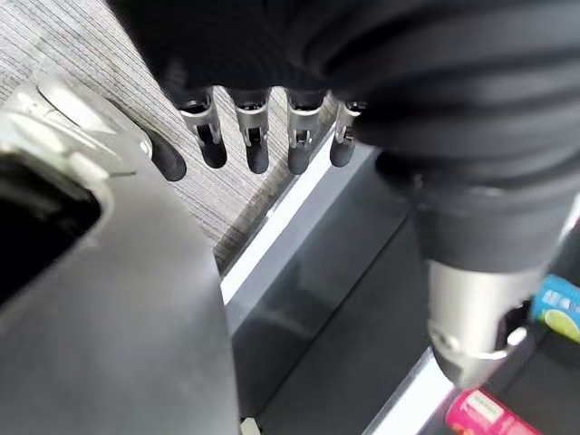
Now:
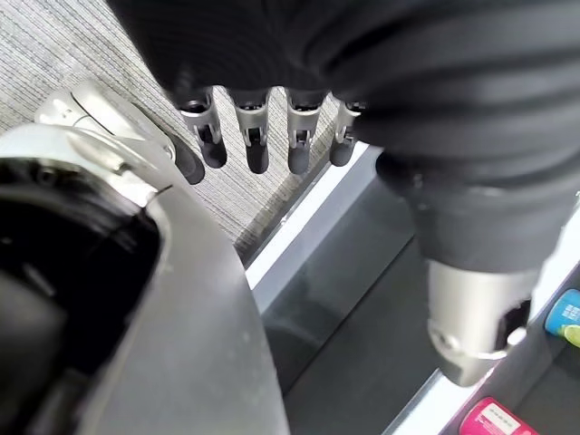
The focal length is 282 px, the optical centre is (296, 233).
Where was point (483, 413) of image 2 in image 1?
[468, 401]
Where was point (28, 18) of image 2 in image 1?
out of view
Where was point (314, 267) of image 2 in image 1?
[302, 261]
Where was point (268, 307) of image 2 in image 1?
[259, 300]
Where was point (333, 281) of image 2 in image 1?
[321, 273]
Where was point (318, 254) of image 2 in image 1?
[306, 247]
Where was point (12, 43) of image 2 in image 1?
out of view
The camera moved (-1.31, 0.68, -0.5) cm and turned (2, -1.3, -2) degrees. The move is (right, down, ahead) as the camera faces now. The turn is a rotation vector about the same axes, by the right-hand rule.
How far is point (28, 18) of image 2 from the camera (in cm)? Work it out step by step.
Same point in image 1: out of view, so can't triangulate
Depth ≈ 43.9 cm
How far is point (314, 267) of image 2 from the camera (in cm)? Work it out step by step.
Same point in image 1: (302, 261)
Lens distortion: small
Without the rotation = (302, 261) rotated by (-2, 1.3, 2) degrees = (307, 271)
Disparity in x = 307 - 314 = -7 px, too small to triangulate
Depth ≈ 59.4 cm
